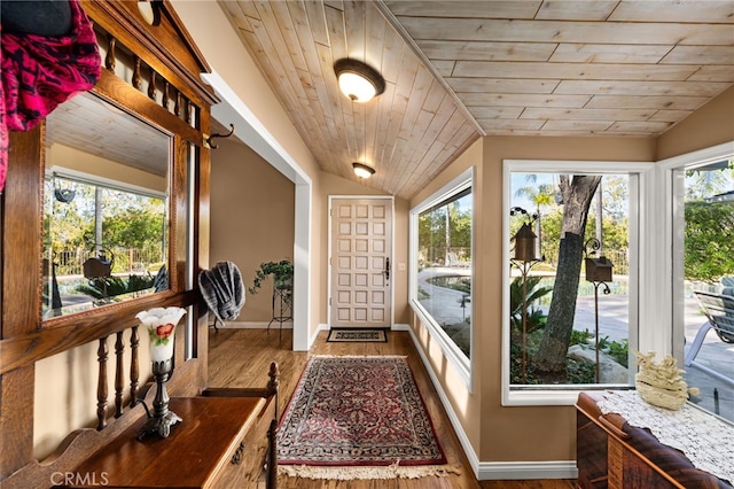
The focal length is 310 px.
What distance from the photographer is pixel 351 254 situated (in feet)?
16.3

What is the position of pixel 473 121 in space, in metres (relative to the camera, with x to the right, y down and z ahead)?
(0.60, -0.70, 1.73)

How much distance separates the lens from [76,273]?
0.81 metres

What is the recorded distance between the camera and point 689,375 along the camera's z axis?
167 cm

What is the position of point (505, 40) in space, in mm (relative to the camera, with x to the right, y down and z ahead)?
(562, -829, 1243)

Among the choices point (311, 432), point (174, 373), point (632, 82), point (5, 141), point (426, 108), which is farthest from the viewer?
point (311, 432)

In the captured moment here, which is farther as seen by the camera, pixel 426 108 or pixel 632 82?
pixel 426 108

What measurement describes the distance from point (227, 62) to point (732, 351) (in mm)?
2919

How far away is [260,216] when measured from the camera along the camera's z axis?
5.17 m

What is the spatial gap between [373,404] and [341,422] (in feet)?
1.19

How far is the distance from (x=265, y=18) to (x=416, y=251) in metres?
3.63

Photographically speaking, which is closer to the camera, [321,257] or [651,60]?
[651,60]

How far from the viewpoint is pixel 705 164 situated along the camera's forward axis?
62.3 inches

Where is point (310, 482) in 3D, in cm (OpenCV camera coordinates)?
(-34, 141, 181)

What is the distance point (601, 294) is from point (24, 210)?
2.67 meters

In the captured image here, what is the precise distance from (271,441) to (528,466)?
61.7 inches

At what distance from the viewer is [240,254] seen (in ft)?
17.0

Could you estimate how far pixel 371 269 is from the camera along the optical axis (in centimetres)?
498

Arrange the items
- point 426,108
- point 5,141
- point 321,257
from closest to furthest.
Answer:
point 5,141
point 426,108
point 321,257

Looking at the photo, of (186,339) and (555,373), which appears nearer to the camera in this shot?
(186,339)

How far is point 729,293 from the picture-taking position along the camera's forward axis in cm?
149

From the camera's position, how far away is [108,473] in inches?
30.3

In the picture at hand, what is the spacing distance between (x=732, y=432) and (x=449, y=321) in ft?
5.91
